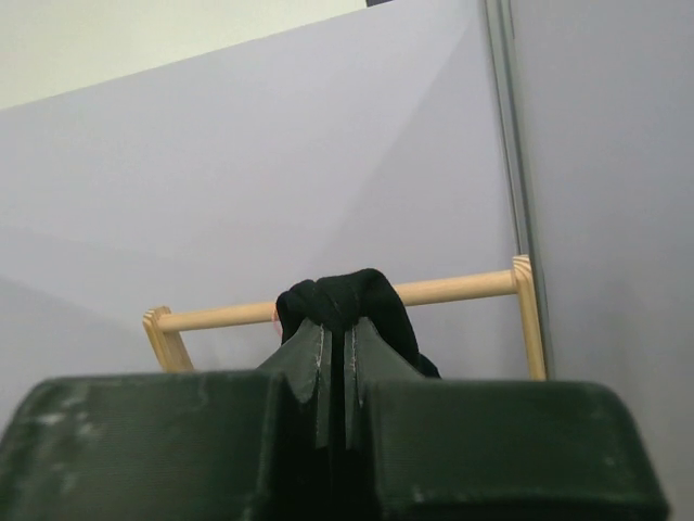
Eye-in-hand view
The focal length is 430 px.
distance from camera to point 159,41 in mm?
792mm.

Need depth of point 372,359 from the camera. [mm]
92mm.

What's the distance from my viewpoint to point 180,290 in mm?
766mm.

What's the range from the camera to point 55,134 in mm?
688mm.

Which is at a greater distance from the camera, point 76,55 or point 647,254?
Point 76,55.

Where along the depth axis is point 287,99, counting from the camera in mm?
674mm.

